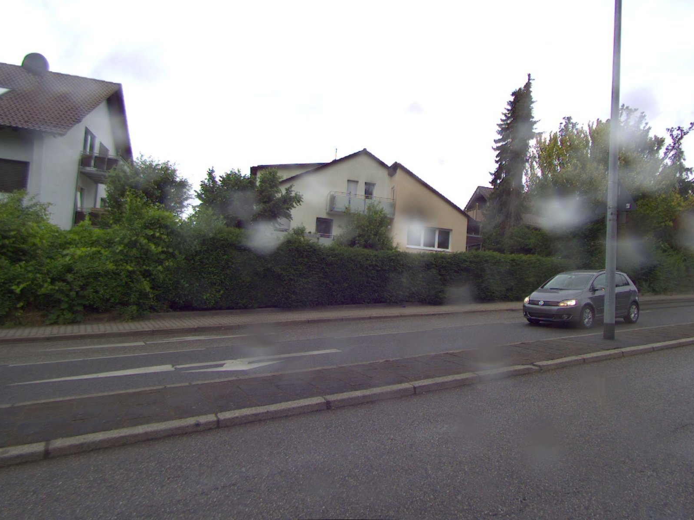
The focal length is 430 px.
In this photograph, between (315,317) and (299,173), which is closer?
(315,317)

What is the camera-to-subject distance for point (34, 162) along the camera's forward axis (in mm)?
18045

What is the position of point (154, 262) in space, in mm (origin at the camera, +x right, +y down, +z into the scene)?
(-5725, 70, 12702)

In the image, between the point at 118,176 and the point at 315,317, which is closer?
the point at 315,317

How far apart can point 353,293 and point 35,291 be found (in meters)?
9.91

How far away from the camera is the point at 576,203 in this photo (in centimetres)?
2480

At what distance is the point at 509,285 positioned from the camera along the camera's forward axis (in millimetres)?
21112

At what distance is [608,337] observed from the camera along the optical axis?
28.2ft

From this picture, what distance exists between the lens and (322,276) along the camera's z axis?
51.3 feet

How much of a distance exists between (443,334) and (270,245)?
7154mm

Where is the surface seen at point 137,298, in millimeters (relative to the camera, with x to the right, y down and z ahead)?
(-6173, 1089, 12562)

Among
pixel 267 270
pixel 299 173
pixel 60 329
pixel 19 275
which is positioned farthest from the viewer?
pixel 299 173

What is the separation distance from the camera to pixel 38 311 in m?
11.3

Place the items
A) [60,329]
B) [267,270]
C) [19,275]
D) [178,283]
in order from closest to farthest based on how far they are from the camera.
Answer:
[60,329]
[19,275]
[178,283]
[267,270]

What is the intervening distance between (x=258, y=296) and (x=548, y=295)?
9.08 metres

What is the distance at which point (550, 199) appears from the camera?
29.5 m

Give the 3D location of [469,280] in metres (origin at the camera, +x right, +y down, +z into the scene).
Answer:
(5.63, 0.88, 19.61)

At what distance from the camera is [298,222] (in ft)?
94.3

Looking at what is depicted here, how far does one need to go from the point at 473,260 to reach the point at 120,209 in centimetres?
1479

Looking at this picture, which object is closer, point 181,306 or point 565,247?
point 181,306

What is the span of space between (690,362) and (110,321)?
41.7ft

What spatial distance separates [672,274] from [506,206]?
1227 cm

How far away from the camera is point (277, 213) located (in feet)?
81.0
